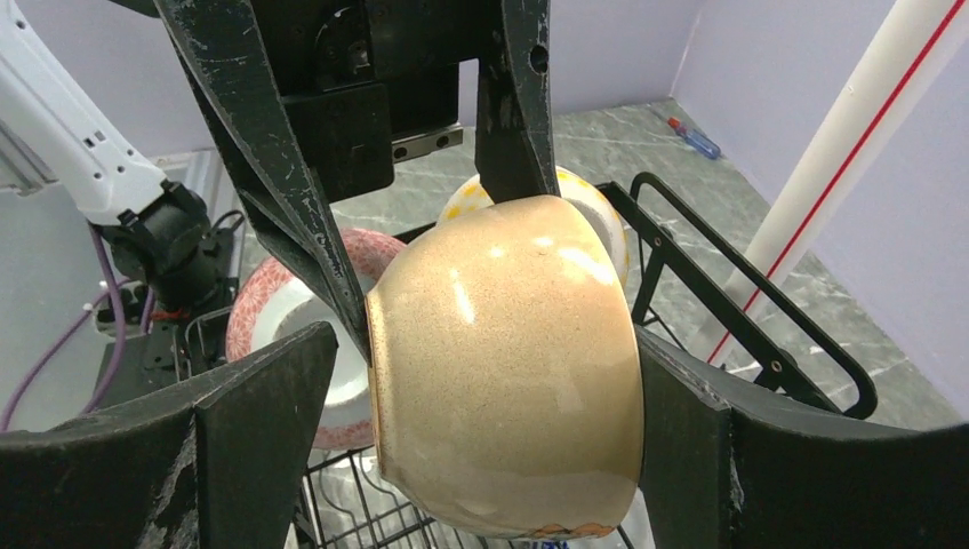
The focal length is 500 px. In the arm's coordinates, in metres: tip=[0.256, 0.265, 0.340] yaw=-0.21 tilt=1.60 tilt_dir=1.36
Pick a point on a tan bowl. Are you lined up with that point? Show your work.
Tan bowl: at (506, 386)
Spot straight below the gripper: (474, 334)
Gap right in the image: about 0.010 m
Gap up in the image: about -0.027 m
Image right, in the arm's axes = (cos(yaw), sin(yaw)) = (cos(-0.21), sin(-0.21)) = (0.978, -0.208)
Image up, in the arm's axes = (-sin(yaw), cos(yaw)) = (0.208, 0.978)
Move = gap right * image right + gap up * image up = 0.010 * (0.978, -0.208) + (-0.027) * (0.208, 0.978) = (0.004, -0.028) m
Target = tip + move = (0.256, 0.265) + (0.004, -0.028) = (0.260, 0.237) m
Length of the move = sqrt(0.004^2 + (-0.028)^2) = 0.028 m
Lined up (within 0.02 m)? 0.028 >= 0.02, so no
